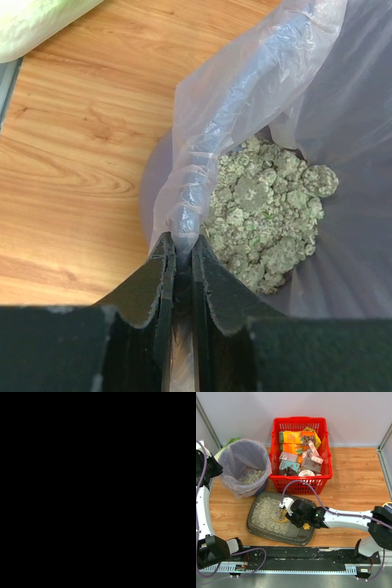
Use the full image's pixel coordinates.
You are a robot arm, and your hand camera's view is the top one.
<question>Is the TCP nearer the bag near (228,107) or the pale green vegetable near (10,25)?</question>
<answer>closer: the bag</answer>
